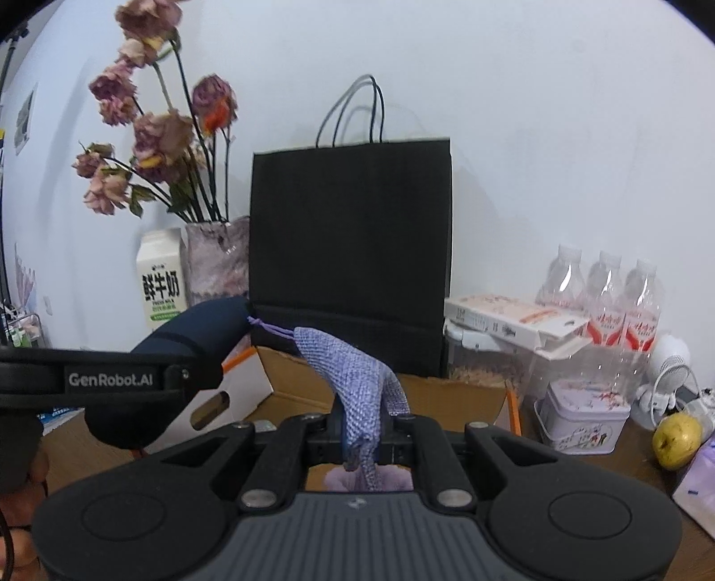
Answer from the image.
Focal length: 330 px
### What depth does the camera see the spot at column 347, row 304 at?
15.0 inches

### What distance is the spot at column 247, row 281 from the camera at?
17.4 inches

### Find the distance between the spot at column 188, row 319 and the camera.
7.7 inches

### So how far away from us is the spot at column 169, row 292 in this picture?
17.1 inches

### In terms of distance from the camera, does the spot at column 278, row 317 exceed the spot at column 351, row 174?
yes

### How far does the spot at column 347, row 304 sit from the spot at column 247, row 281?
6.2 inches

